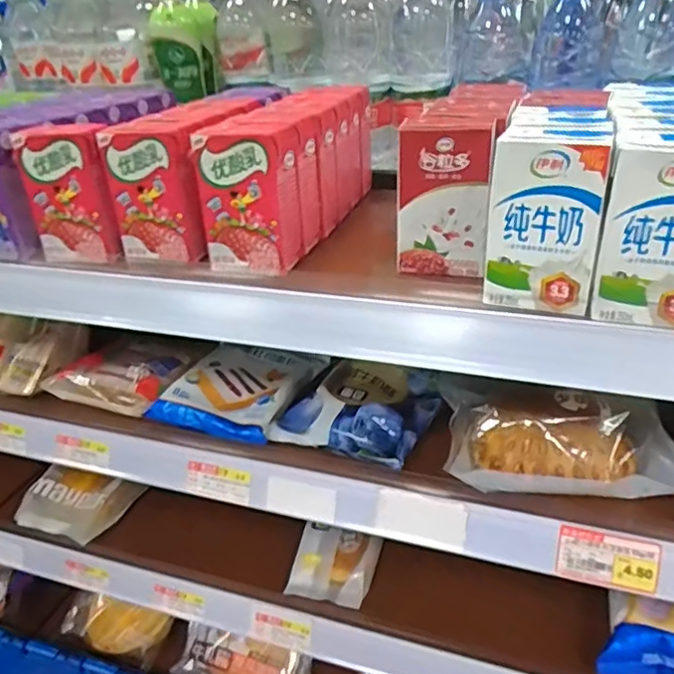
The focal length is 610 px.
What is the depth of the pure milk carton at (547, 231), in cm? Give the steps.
Edges: (559, 126), (535, 311)
Real size ≈ 11.6 cm
Size in pixels = √((559 − 535)² + (311 − 126)²) = 187 px
Distance from the camera = focal length × real size ÷ size in pixels = 610 × 11.6 ÷ 187 = 37.8 cm
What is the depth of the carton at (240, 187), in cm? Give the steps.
Edges: (248, 120), (248, 273)
Real size ≈ 11.7 cm
Size in pixels = 273 − 120 = 153 px
Distance from the camera = focal length × real size ÷ size in pixels = 610 × 11.7 ÷ 153 = 46.6 cm
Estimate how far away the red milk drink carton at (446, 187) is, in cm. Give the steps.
Edges: (448, 116), (440, 276)
Real size ≈ 11.8 cm
Size in pixels = √((448 − 440)² + (276 − 116)²) = 160 px
Distance from the camera = focal length × real size ÷ size in pixels = 610 × 11.8 ÷ 160 = 45.0 cm
